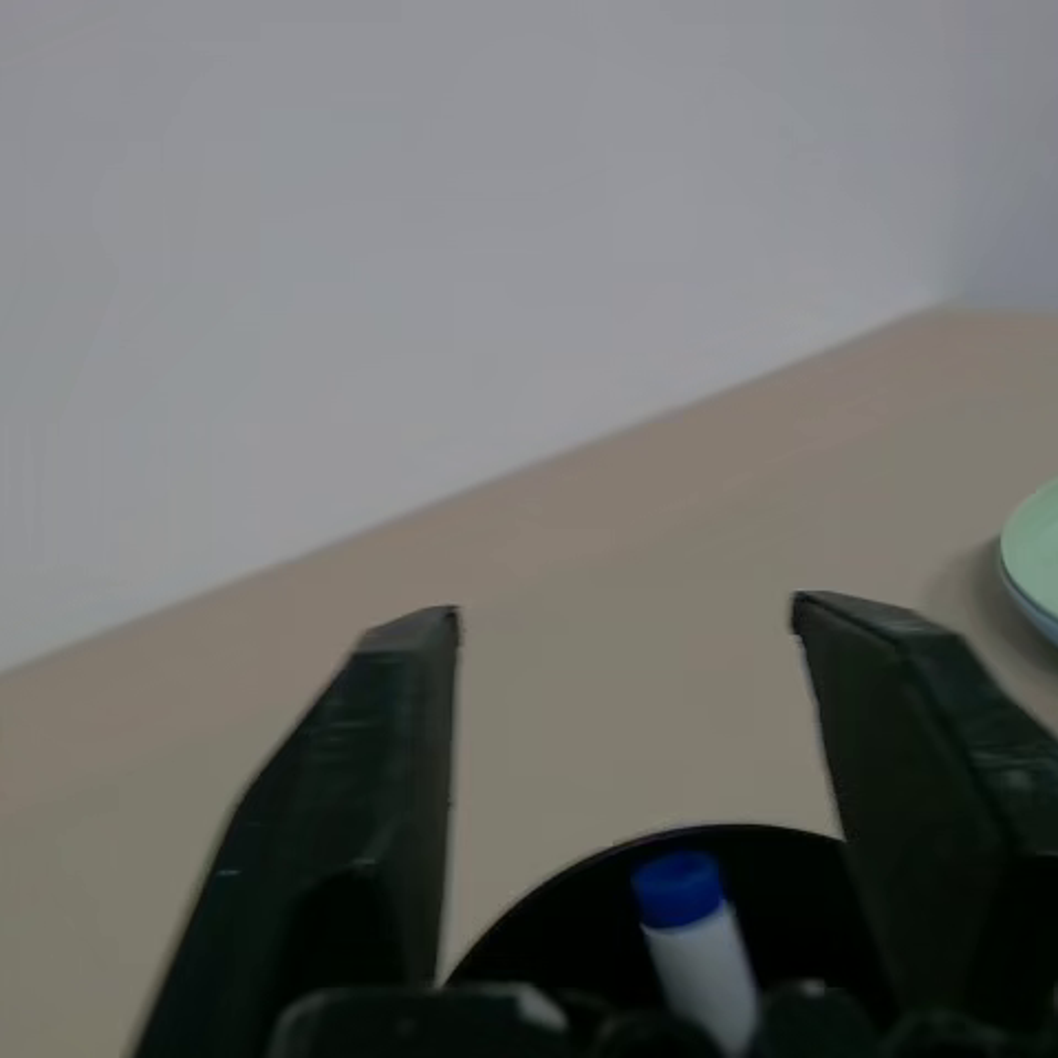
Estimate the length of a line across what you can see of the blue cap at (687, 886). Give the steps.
Actual size ≈ 1.7 cm
Opposite edges: (638, 900), (719, 878)
Size in the image = sqrt((719 - 638)^2 + (900 - 878)^2) = 84 px
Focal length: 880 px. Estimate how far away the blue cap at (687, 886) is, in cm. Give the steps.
Distance from the camera = focal length * actual size / size in the image = 880 * 1.7 / 84 = 17.8 cm
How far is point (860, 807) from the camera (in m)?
0.083
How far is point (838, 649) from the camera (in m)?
0.091
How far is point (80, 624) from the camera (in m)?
0.607
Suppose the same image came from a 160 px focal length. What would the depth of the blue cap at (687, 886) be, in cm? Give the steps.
Distance from the camera = focal length * actual size / size in the image = 160 * 1.7 / 84 = 3.2 cm
